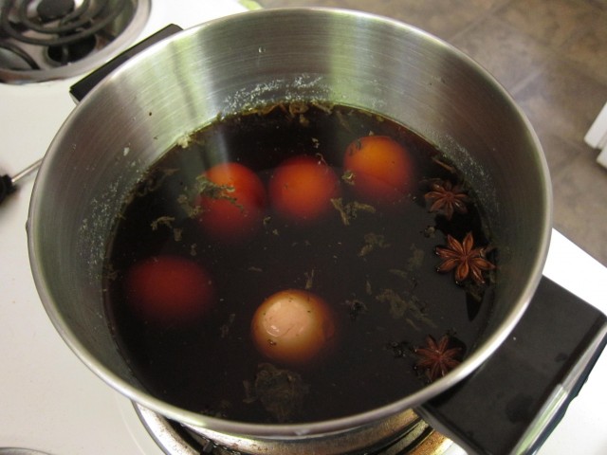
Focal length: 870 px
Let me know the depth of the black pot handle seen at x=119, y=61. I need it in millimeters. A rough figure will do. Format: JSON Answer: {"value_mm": 491}
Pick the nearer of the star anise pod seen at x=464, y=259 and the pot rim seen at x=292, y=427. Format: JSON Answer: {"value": "pot rim"}
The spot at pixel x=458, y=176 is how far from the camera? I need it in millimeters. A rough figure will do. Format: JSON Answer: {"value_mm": 512}
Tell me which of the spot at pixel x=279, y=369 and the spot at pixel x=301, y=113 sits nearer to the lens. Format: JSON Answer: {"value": "spot at pixel x=279, y=369"}
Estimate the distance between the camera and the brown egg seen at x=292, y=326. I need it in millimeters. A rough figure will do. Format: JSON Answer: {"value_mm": 459}
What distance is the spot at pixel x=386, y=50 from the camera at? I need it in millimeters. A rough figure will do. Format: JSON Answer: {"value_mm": 490}
